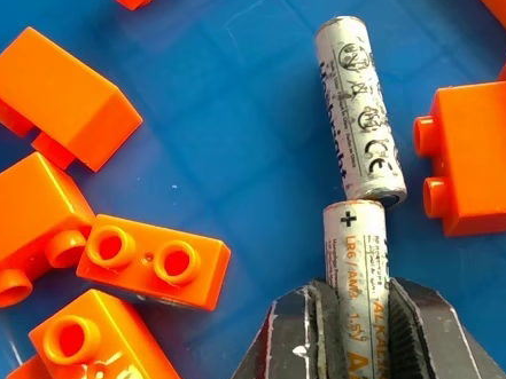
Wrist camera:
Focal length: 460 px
**Before I do anything, I need to know how wide the grey battery @ <358, 112> is. [millimeters] Format: JSON**
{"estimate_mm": 13}

